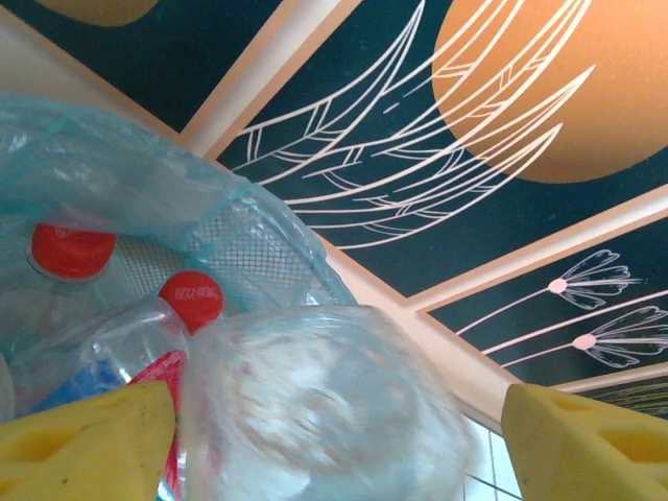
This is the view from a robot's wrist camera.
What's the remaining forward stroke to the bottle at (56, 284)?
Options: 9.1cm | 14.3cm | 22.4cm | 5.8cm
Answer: 9.1cm
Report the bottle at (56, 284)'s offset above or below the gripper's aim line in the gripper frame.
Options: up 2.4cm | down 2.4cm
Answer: down 2.4cm
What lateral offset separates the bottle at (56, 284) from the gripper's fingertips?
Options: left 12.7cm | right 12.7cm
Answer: left 12.7cm
